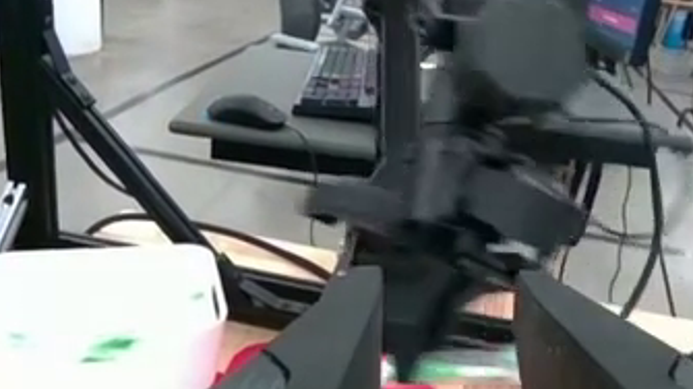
what depth is the point at column 603, row 141 at
Give it in centimetres.
Answer:
97.9 cm.
What's the camera's distance to the point at column 329, row 187 in centimetres?
Answer:
36.9 cm.
Relative to the camera, is the point at column 410, row 226 farther off than the point at column 164, row 131? Answer yes or no.
Answer:
No.
Depth estimate for the point at column 19, row 307, please. Give it in centimetres.
Answer:
57.8 cm.
If you measured straight from the point at column 329, row 187 to the point at column 19, row 307 with a ruler, what would you get in centimetres?
Answer:
35.0 cm.
Could you check if the point at column 549, row 296 is closer to the camera than 20 cm? Answer yes or no.
Answer:
Yes.
